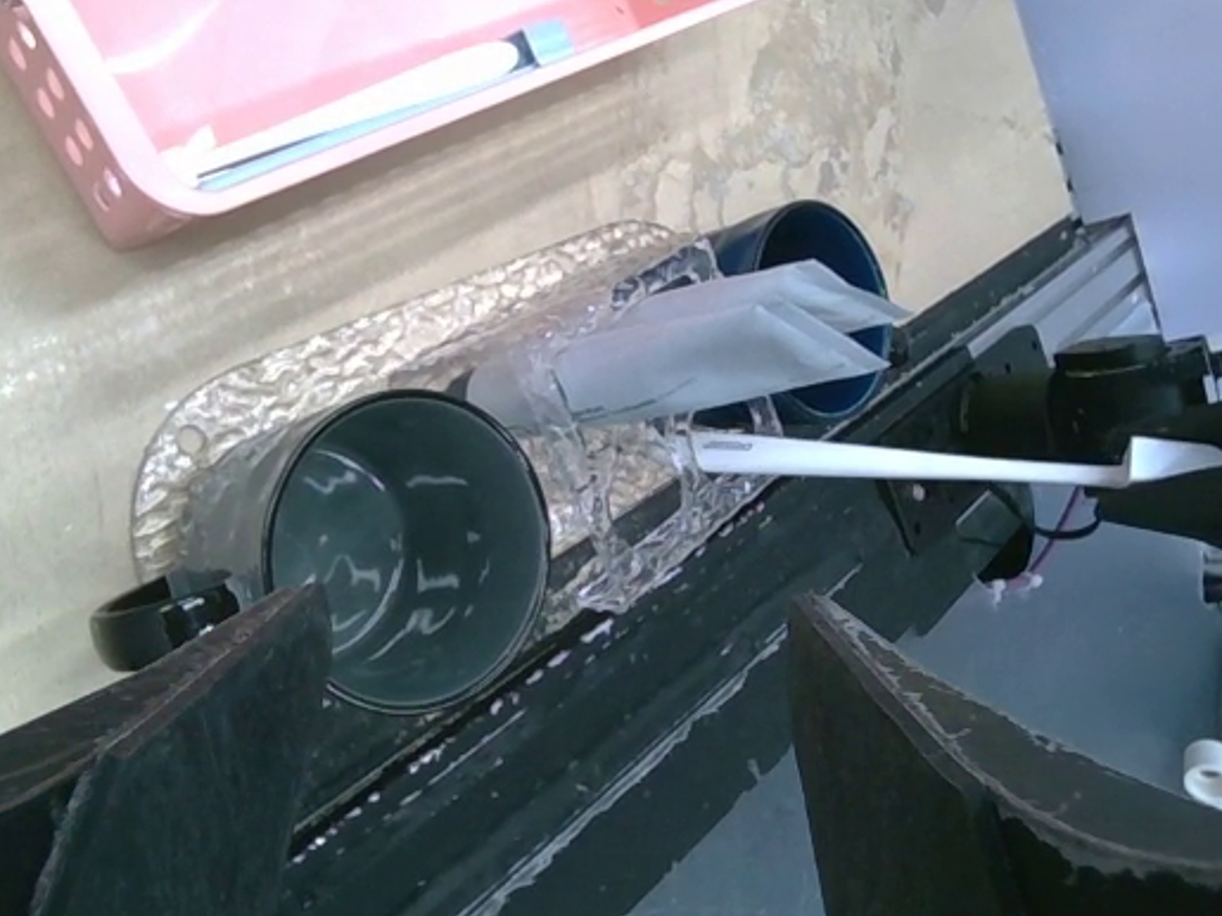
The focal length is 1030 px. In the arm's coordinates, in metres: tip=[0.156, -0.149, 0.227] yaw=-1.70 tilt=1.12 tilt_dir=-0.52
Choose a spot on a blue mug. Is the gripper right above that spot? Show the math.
Blue mug: at (798, 233)
Going straight down, the gripper lands at: (164, 598)
Error right in the picture ≈ 0.231 m
Error up in the picture ≈ 0.152 m
Picture right, in the arm's axes = (cos(yaw), sin(yaw)) = (cos(-1.70), sin(-1.70)) = (-0.129, -0.992)
Picture up, in the arm's axes = (-sin(yaw), cos(yaw)) = (0.992, -0.129)
Move = error right × picture right + error up × picture up = 0.231 × (-0.129, -0.992) + 0.152 × (0.992, -0.129) = (0.121, -0.249) m
Goal = tip + move = (0.156, -0.149) + (0.121, -0.249) = (0.277, -0.398) m
Distance to move = √(0.121² + (-0.249)²) = 0.277 m
Lined up (within 0.02 m)? 0.277 ≥ 0.02, so no
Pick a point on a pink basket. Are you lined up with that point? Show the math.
Pink basket: at (247, 20)
Going straight down, the gripper lands at: (164, 598)
Error right in the picture ≈ 0.020 m
Error up in the picture ≈ 0.200 m
Picture right, in the arm's axes = (cos(yaw), sin(yaw)) = (cos(-1.70), sin(-1.70)) = (-0.129, -0.992)
Picture up, in the arm's axes = (-sin(yaw), cos(yaw)) = (0.992, -0.129)
Move = error right × picture right + error up × picture up = 0.020 × (-0.129, -0.992) + 0.200 × (0.992, -0.129) = (0.196, -0.046) m
Goal = tip + move = (0.156, -0.149) + (0.196, -0.046) = (0.352, -0.195) m
Distance to move = √(0.196² + (-0.046)²) = 0.201 m
Lined up (within 0.02 m)? 0.201 ≥ 0.02, so no
